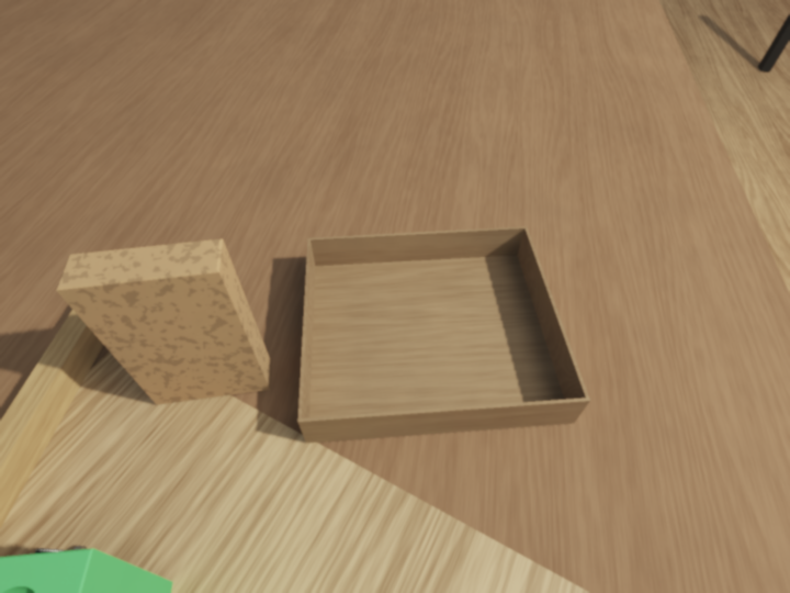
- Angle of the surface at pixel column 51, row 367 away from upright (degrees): 90
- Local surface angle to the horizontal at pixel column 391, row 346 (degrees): 0
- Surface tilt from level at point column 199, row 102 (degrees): 0
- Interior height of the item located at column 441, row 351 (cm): 2.4
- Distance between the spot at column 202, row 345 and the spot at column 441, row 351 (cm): 12.5
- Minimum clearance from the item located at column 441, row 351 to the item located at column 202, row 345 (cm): 2.0
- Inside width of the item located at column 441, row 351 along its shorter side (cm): 11.6
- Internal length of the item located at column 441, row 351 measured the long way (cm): 13.3
